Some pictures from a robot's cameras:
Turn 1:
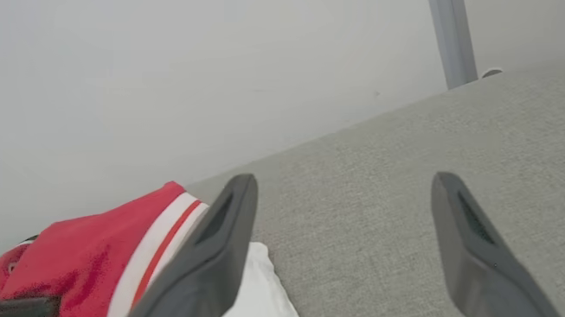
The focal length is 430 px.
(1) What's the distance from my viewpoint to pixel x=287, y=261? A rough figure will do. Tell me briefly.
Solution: The z-distance from the camera to pixel x=287, y=261 is 29 centimetres.
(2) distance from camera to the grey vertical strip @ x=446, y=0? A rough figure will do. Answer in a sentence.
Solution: The grey vertical strip @ x=446, y=0 has a depth from the camera of 60 centimetres.
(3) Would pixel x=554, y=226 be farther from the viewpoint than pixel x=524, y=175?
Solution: No.
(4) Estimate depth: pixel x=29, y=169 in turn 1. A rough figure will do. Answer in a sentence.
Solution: Seen from the camera, pixel x=29, y=169 in turn 1 lies at a depth of 61 centimetres.
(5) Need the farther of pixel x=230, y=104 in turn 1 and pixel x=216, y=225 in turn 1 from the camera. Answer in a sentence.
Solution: Of pixel x=230, y=104 in turn 1 and pixel x=216, y=225 in turn 1, the more distant from the viewpoint is pixel x=230, y=104 in turn 1.
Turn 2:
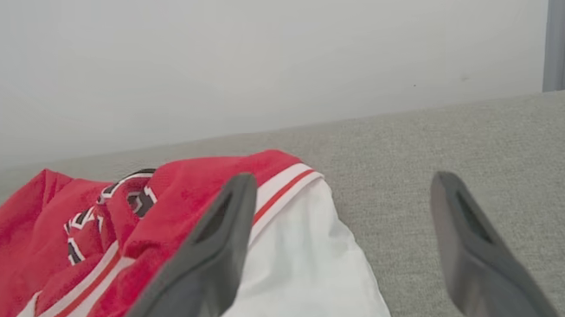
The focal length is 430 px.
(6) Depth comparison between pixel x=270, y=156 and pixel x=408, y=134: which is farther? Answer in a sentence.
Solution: Comparing pixel x=270, y=156 with pixel x=408, y=134, the object at greater depth is pixel x=408, y=134.
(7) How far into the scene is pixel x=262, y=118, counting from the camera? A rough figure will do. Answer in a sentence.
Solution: Seen from the camera, pixel x=262, y=118 lies at a depth of 61 centimetres.
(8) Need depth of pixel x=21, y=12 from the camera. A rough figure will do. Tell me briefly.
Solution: Measured from the camera, pixel x=21, y=12 is 56 centimetres away.
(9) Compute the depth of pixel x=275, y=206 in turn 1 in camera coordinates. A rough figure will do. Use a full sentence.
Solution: The camera's distance to pixel x=275, y=206 in turn 1 comes out to 35 centimetres.
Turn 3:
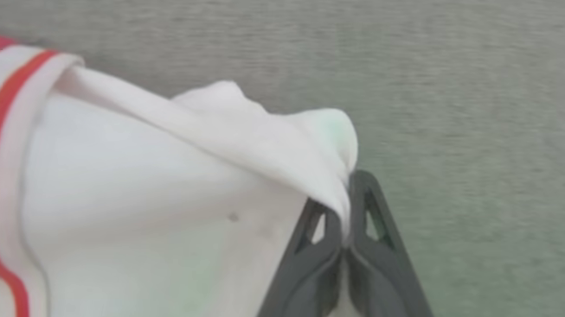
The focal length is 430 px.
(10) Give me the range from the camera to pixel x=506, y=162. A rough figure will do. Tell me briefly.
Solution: The distance from the camera to pixel x=506, y=162 is 19 centimetres.
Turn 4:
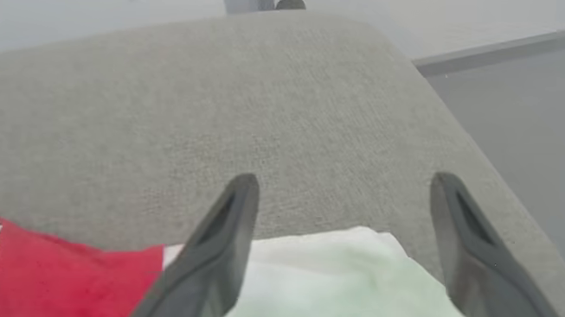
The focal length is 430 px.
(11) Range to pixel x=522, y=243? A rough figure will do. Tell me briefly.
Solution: The camera sees pixel x=522, y=243 at a depth of 23 centimetres.
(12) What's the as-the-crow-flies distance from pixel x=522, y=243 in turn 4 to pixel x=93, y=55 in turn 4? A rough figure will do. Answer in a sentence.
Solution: Taking depth into account, pixel x=522, y=243 in turn 4 and pixel x=93, y=55 in turn 4 are 32 centimetres apart.
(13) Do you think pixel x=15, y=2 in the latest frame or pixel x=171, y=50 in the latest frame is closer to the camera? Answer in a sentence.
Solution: The nearer to the camera, of pixel x=15, y=2 in the latest frame and pixel x=171, y=50 in the latest frame, is pixel x=171, y=50 in the latest frame.
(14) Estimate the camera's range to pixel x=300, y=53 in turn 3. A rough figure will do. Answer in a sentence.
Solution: The distance from the camera to pixel x=300, y=53 in turn 3 is 18 centimetres.
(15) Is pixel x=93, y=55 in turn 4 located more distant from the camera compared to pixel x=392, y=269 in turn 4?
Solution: Yes.
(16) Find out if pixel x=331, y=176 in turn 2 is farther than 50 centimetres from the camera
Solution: No.
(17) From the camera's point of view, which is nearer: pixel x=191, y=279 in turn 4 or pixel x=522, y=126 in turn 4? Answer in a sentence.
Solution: Comparing pixel x=191, y=279 in turn 4 and pixel x=522, y=126 in turn 4, the smaller distance from the camera belongs to pixel x=191, y=279 in turn 4.
